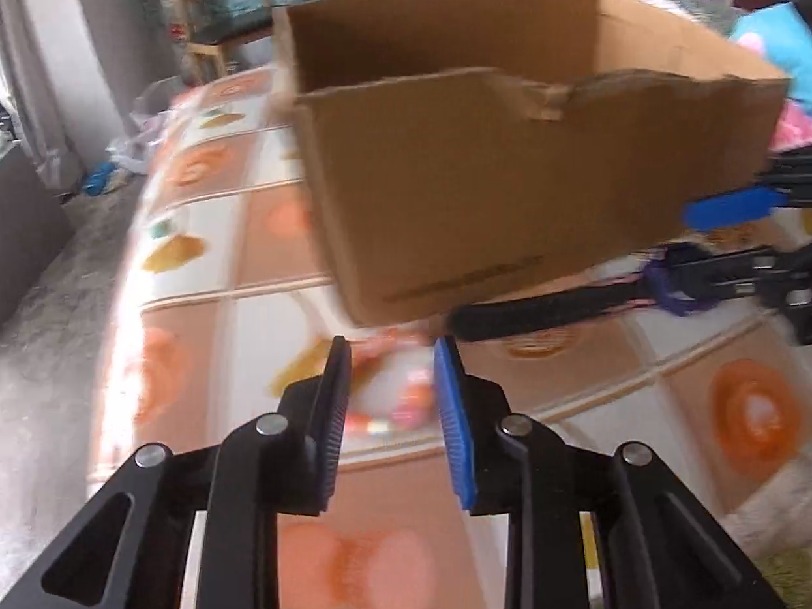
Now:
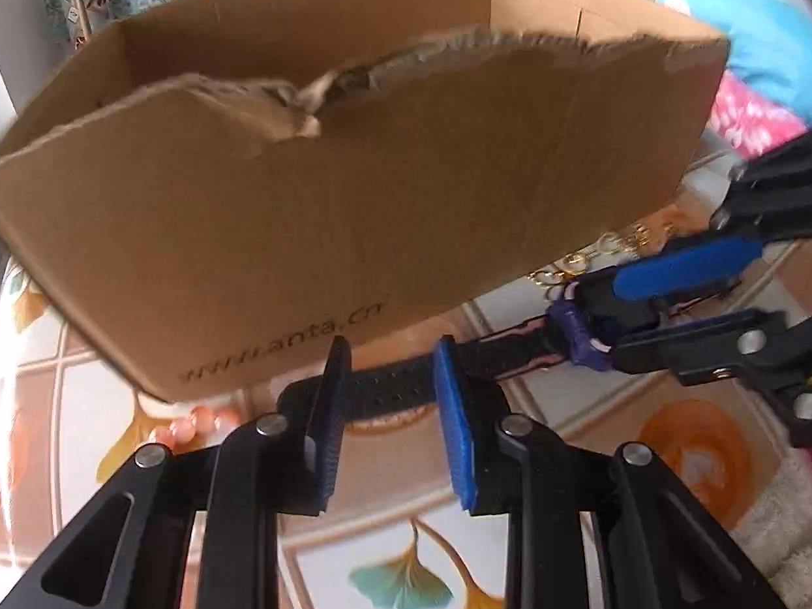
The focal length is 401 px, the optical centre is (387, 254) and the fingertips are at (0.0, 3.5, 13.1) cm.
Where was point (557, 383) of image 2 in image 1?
[651, 321]
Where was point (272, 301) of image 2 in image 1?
[472, 244]
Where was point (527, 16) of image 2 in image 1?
[633, 45]
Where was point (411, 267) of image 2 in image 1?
[572, 228]
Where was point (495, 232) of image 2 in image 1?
[624, 210]
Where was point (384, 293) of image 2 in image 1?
[545, 247]
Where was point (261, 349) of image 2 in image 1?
[450, 282]
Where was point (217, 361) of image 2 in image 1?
[416, 289]
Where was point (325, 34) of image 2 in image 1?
[469, 41]
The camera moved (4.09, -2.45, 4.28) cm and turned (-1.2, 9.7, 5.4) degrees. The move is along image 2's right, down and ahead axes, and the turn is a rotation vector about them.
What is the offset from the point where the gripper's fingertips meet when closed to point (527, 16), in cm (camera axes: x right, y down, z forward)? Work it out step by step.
Same point in image 1: (633, 45)
Lens distortion: too large to triangulate
Estimated depth ≈ 25.0 cm
Right of the camera ≈ 10.6 cm
Down from the camera ≈ -17.9 cm
From the fingertips = (right, down, depth) - fingertips = (10.6, -17.9, 25.0) - (0.0, 3.5, 13.1) = (10.6, -21.4, 11.9) cm
Between the fingers? no
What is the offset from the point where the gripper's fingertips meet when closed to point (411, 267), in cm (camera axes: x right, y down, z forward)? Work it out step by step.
Same point in image 1: (572, 228)
Lens distortion: too large to triangulate
Estimated depth ≈ 12.7 cm
Right of the camera = (x - centre x) · depth / focal length = (411 - 387) · 12.7 / 401 = 0.8 cm
Down from the camera = (y - centre y) · depth / focal length = (267 - 254) · 12.7 / 401 = 0.4 cm
From the fingertips = (right, down, depth) - fingertips = (0.8, 0.4, 12.7) - (0.0, 3.5, 13.1) = (0.8, -3.1, -0.4) cm
Between the fingers? no
